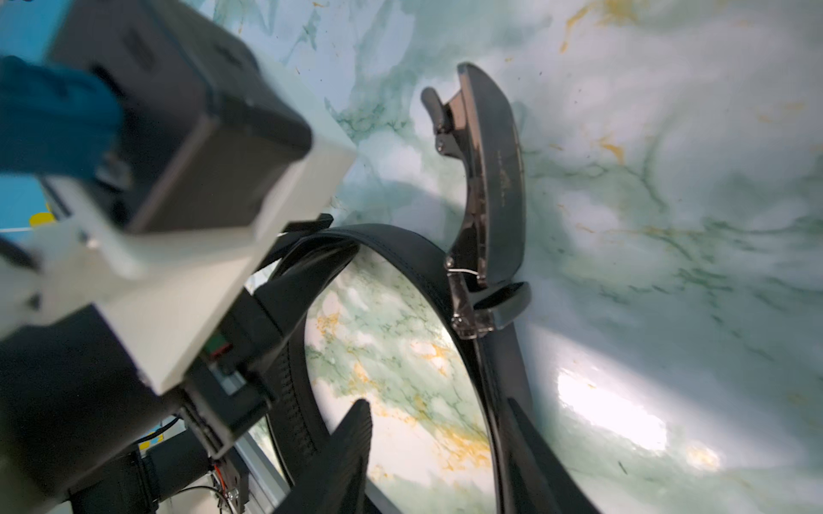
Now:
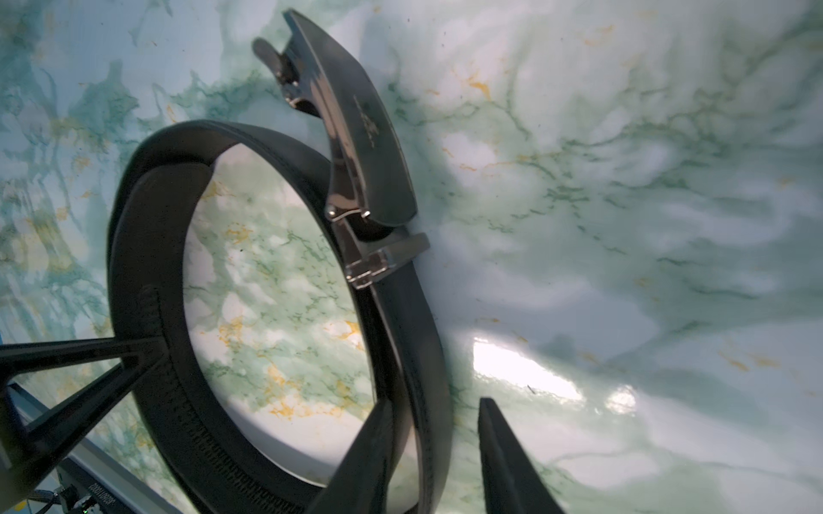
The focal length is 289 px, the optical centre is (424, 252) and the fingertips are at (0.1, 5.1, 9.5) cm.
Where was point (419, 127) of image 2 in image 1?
[535, 180]
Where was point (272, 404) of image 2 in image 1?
[354, 396]
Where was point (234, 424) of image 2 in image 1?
[316, 402]
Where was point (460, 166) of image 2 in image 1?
[575, 225]
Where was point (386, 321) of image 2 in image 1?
[484, 373]
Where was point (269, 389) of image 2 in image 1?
[353, 382]
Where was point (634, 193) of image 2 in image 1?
[798, 295]
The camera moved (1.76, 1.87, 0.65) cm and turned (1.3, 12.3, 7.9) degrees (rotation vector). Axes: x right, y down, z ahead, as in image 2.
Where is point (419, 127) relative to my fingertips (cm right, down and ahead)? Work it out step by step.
In image 1: (535, 180)
Lens distortion: small
Corrected for the turn = (535, 180) rotated by (-1.3, -12.3, -7.9) degrees = (458, 181)
Shift in y = 181 - 127 = 54 px
Pixels from centre = 181 - 252 = -71 px
Depth = (focal length * move down - pixels from centre * move ahead) / shift = (289 * 1.87 - (-71) * 0.65) / 54 = (540.43 - (-46.15)) / 54 = 586.58 / 54 = 10.9 cm
Right of the camera ~ -0.2 cm
Down from the camera ~ -4.4 cm
From the fingertips = (right, down, depth) - fingertips = (-0.2, -4.4, 10.9) - (0.1, 5.1, 9.5) = (-0.3, -9.5, 1.4) cm
Between the fingers? no
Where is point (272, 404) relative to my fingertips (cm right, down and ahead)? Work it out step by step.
In image 1: (354, 396)
Lens distortion: small
Corrected for the turn = (354, 396) rotated by (-1.3, -12.3, -7.9) degrees = (306, 429)
Shift in x = 306 - 272 = 34 px
Pixels from centre = 306 - 424 = -118 px
Depth = (focal length * move right - pixels from centre * move ahead) / shift = (289 * 1.76 - (-118) * 0.65) / 34 = (508.64 - (-76.7)) / 34 = 585.34 / 34 = 17.2 cm
Right of the camera ~ -9.1 cm
Down from the camera ~ 8.5 cm
From the fingertips = (right, down, depth) - fingertips = (-9.1, 8.5, 17.2) - (0.1, 5.1, 9.5) = (-9.2, 3.4, 7.7) cm
Between the fingers? no
